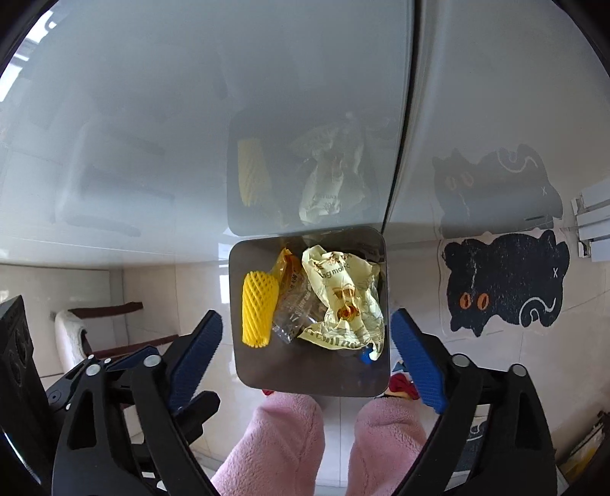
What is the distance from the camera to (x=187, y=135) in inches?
2.55

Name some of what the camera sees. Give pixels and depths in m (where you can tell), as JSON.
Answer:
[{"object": "black cat-shaped mat", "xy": [503, 282], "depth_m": 0.479}, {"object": "small blue cap", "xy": [365, 357]}]

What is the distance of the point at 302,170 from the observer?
0.355 feet

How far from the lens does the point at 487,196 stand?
0.155 metres

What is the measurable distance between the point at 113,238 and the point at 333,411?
27.92 inches

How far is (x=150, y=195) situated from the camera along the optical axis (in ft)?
0.364

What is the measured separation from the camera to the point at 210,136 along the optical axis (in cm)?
6.9

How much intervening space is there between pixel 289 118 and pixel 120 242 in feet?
0.967

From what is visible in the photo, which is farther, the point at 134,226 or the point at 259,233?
the point at 259,233

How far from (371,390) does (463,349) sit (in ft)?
1.548

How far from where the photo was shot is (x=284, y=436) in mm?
348

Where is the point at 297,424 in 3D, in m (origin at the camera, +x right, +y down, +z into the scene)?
(-0.015, 0.374, 0.403)

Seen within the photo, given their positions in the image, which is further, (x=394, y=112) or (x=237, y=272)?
(x=237, y=272)

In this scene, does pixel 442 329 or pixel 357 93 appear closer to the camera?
pixel 357 93

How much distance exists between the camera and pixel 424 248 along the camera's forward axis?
0.559m

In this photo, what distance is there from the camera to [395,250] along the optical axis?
58.1 centimetres

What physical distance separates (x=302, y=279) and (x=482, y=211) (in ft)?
0.828

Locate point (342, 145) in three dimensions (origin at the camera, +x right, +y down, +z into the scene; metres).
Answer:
(0.015, -0.042, 0.085)
